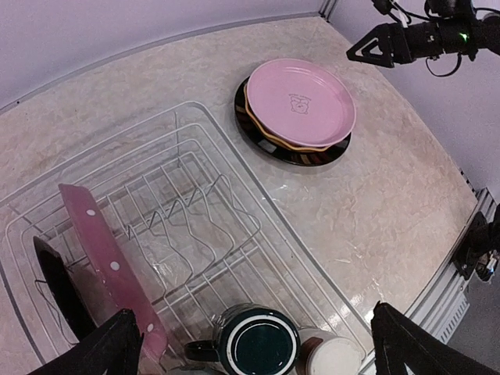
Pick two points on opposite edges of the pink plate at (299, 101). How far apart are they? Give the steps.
True size ≈ 19.6 cm
Edge pixels: (250, 77), (352, 128)
Apparent size = √((352 − 250)² + (128 − 77)²) = 114 px
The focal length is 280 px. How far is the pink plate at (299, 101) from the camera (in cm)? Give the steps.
Distance from the camera = focal length × true size ÷ apparent size = 280 × 19.6 ÷ 114 = 48.1 cm
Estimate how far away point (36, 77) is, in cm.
41.0
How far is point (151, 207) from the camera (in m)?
0.378
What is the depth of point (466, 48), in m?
0.283
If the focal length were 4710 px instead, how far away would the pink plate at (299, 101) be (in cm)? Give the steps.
Distance from the camera = focal length × true size ÷ apparent size = 4710 × 19.6 ÷ 114 = 809.8 cm
